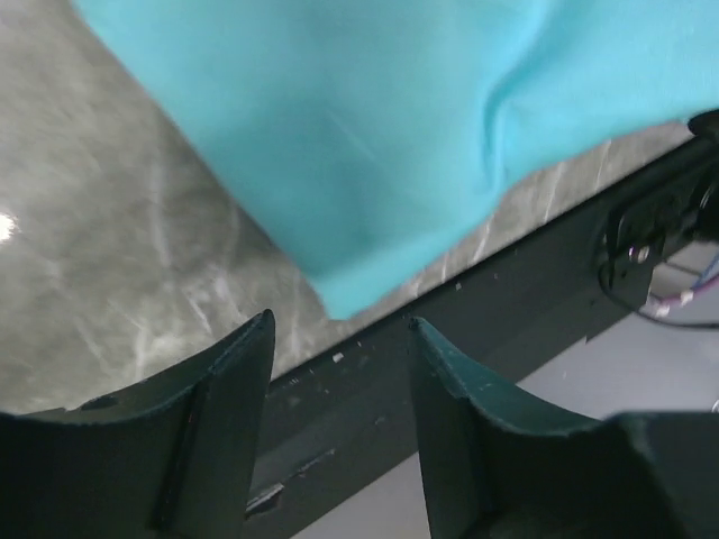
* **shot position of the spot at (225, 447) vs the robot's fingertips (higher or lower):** lower
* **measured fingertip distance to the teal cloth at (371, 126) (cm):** 7.8
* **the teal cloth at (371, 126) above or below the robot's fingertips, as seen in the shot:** above
